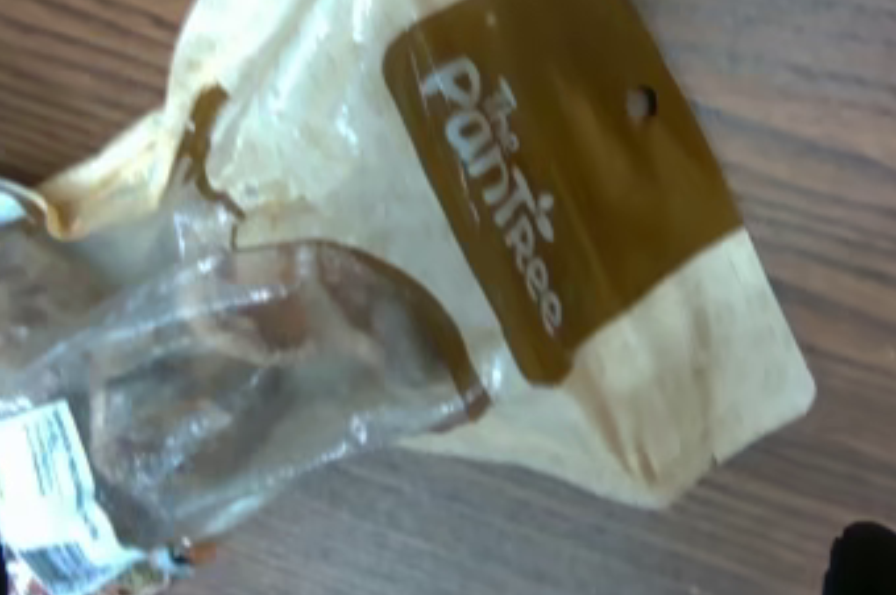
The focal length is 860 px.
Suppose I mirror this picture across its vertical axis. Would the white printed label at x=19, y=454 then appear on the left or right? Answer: Right.
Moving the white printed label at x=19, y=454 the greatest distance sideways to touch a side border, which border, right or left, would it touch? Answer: Right.
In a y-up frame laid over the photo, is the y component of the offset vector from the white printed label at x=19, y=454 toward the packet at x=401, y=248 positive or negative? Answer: Positive.
